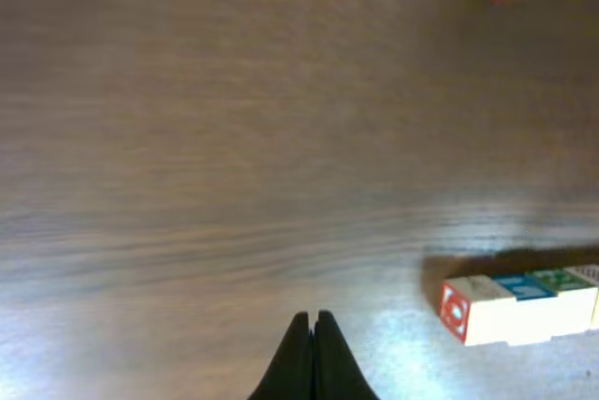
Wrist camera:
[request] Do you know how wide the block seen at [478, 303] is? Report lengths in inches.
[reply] 1.6
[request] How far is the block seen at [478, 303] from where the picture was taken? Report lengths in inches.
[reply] 8.2
